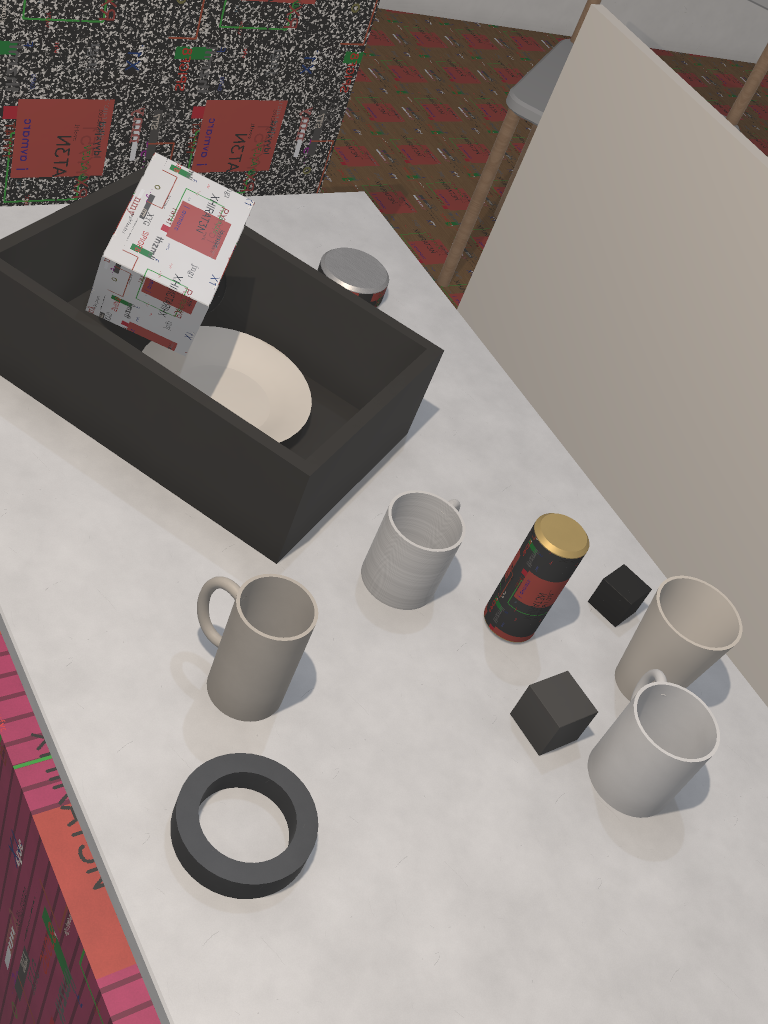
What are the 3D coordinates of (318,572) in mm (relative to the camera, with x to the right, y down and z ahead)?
(-62, 57, 1142)

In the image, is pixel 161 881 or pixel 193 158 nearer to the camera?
pixel 161 881

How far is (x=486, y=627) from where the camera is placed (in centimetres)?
116.0

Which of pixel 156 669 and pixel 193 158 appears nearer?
pixel 156 669

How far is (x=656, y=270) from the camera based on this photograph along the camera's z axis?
62.19 inches

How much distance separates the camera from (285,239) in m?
1.50

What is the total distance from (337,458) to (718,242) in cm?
65.8

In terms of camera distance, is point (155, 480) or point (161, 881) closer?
point (161, 881)

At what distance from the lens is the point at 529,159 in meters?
1.74

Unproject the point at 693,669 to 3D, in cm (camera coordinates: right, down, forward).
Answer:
(27.9, 14.2, 109.3)

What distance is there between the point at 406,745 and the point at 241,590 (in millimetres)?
210

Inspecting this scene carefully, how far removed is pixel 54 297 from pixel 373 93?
7.572ft

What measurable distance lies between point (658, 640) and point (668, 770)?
128 millimetres

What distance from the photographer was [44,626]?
1.01m

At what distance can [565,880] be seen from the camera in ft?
3.27

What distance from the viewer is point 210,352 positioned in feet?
4.23

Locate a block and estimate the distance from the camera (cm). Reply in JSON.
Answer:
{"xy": [619, 595], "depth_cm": 119.4}

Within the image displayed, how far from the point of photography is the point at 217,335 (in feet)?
4.25
